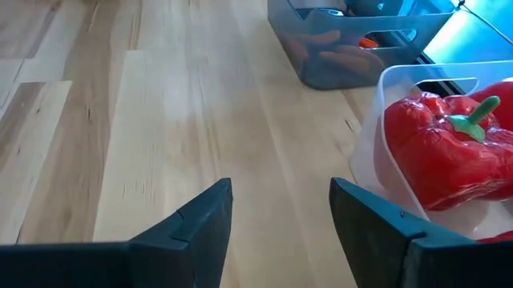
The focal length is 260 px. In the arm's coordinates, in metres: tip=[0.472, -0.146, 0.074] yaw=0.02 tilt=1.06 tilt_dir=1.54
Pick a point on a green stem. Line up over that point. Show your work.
Green stem: pixel (490, 103)
Spot straight below the gripper: (266, 251)
Error right in the picture: about 0.105 m
Error up in the picture: about 0.044 m
Picture right, in the arm's axes = (cos(yaw), sin(yaw)) = (cos(0.02), sin(0.02)) = (1.000, 0.020)
Picture up, in the arm's axes = (-sin(yaw), cos(yaw)) = (-0.020, 1.000)
Move = error right * picture right + error up * picture up = 0.105 * (1.000, 0.020) + 0.044 * (-0.020, 1.000) = (0.104, 0.046) m
Target = tip + move = (0.472, -0.146) + (0.104, 0.046) = (0.576, -0.100) m
Distance to move = sqrt(0.104^2 + 0.046^2) = 0.114 m
Lined up to begin with (within 0.02 m)? 0.114 >= 0.02, so no
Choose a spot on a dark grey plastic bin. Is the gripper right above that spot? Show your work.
Dark grey plastic bin: pixel (321, 30)
Spot straight below the gripper: (266, 251)
Error right in the picture: about 0.043 m
Error up in the picture: about 0.164 m
Picture right, in the arm's axes = (cos(yaw), sin(yaw)) = (cos(0.02), sin(0.02)) = (1.000, 0.020)
Picture up, in the arm's axes = (-sin(yaw), cos(yaw)) = (-0.020, 1.000)
Move = error right * picture right + error up * picture up = 0.043 * (1.000, 0.020) + 0.164 * (-0.020, 1.000) = (0.040, 0.165) m
Target = tip + move = (0.472, -0.146) + (0.040, 0.165) = (0.512, 0.019) m
Distance to move = sqrt(0.040^2 + 0.165^2) = 0.170 m
Lined up (within 0.02 m)? 0.170 >= 0.02, so no
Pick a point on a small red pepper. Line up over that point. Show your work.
Small red pepper: pixel (450, 143)
Spot straight below the gripper: (266, 251)
Error right in the picture: about 0.085 m
Error up in the picture: about 0.027 m
Picture right, in the arm's axes = (cos(yaw), sin(yaw)) = (cos(0.02), sin(0.02)) = (1.000, 0.020)
Picture up, in the arm's axes = (-sin(yaw), cos(yaw)) = (-0.020, 1.000)
Move = error right * picture right + error up * picture up = 0.085 * (1.000, 0.020) + 0.027 * (-0.020, 1.000) = (0.084, 0.029) m
Target = tip + move = (0.472, -0.146) + (0.084, 0.029) = (0.556, -0.117) m
Distance to move = sqrt(0.084^2 + 0.029^2) = 0.089 m
Lined up to begin with (within 0.02 m)? 0.089 >= 0.02, so no
